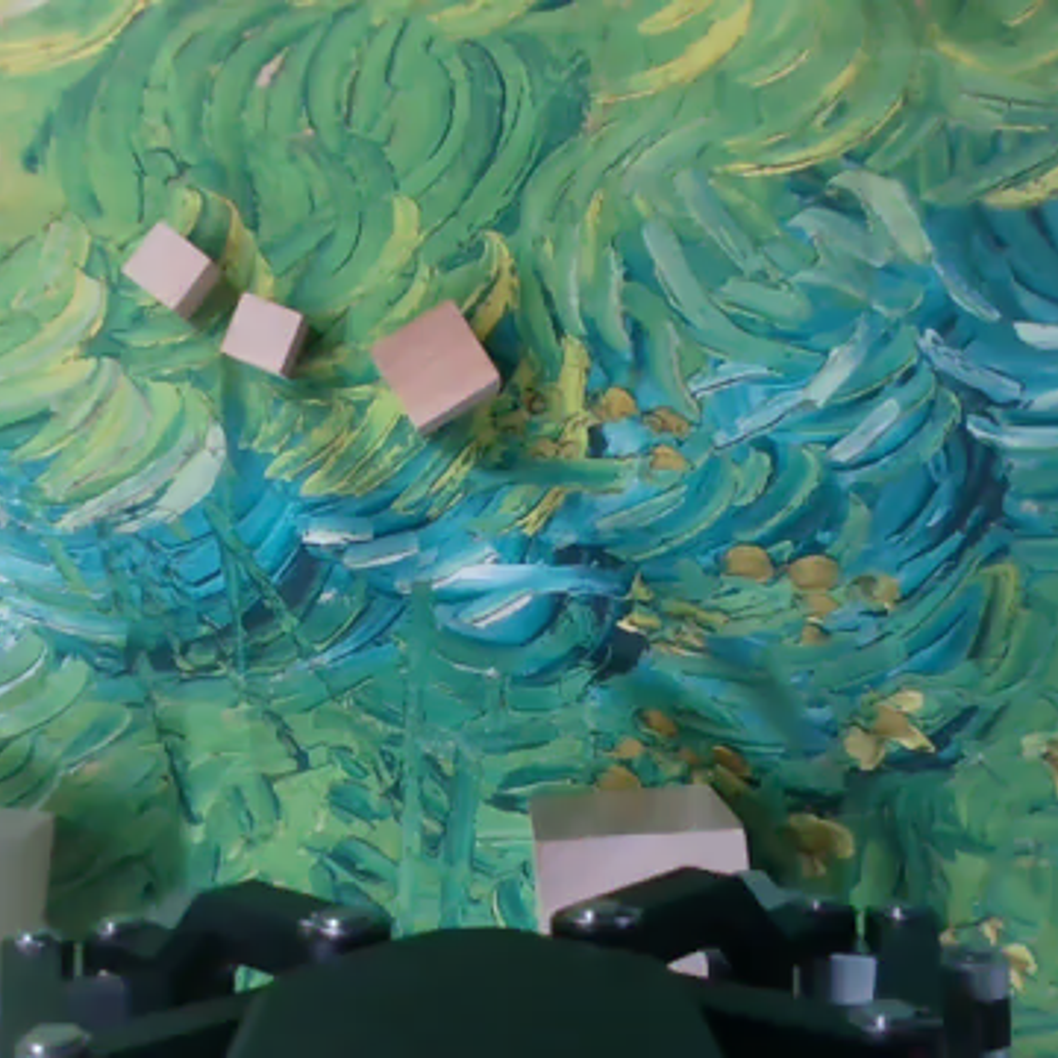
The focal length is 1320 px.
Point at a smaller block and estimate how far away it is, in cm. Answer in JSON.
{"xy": [168, 265], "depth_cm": 40.4}
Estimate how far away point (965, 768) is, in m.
0.425
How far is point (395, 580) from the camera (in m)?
0.421
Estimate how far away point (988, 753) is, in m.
0.426
